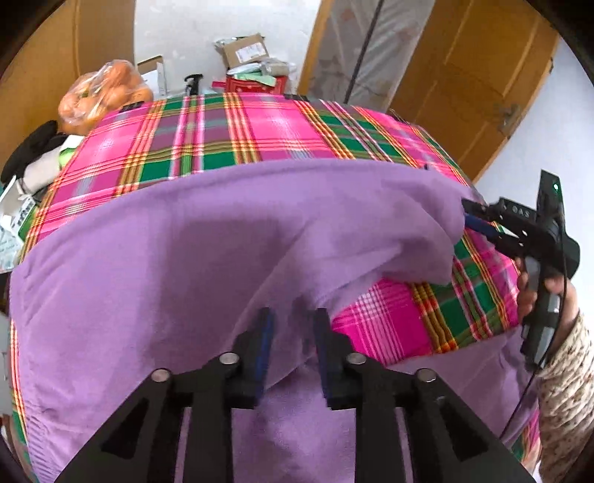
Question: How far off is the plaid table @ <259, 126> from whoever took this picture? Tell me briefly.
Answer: The plaid table @ <259, 126> has a depth from the camera of 288 millimetres.

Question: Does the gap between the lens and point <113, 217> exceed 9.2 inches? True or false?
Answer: False.

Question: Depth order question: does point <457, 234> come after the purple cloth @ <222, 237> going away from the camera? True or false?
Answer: True.

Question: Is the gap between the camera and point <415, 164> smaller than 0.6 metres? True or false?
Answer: True.

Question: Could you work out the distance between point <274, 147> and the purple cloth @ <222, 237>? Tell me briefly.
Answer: The distance from point <274, 147> to the purple cloth @ <222, 237> is 157 millimetres.

